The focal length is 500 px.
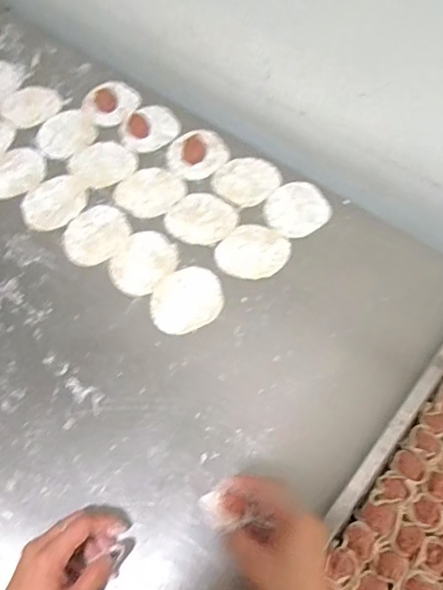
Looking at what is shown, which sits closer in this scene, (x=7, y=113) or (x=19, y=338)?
(x=19, y=338)

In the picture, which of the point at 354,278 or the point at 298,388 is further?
the point at 354,278

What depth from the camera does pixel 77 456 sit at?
0.51 metres

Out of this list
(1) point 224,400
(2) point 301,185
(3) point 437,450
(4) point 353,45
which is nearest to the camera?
(3) point 437,450

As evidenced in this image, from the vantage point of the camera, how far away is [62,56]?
0.81m

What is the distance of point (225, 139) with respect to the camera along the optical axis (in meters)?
0.71

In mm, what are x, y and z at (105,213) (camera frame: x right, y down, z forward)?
(-151, -106, 658)

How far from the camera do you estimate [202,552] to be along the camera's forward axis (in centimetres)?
46.4

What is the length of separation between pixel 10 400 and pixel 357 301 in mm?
407

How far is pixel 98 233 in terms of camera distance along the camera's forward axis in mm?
644

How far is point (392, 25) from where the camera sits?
566 mm

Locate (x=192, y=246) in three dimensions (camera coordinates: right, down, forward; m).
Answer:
(-0.037, -0.061, 0.633)

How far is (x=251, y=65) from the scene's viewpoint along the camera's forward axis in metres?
0.67

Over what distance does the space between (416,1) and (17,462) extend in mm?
643

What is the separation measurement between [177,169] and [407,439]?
0.45 meters

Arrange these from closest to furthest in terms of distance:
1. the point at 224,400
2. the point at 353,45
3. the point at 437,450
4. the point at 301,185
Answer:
the point at 437,450 < the point at 224,400 < the point at 353,45 < the point at 301,185

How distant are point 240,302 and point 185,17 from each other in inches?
17.31

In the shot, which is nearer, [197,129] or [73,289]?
[73,289]

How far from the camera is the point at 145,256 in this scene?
0.62 meters

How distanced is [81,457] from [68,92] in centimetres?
54.7

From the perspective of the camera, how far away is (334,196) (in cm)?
67.0

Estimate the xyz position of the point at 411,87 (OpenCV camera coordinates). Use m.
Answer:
(0.221, -0.241, 0.590)

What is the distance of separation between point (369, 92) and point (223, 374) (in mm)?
376
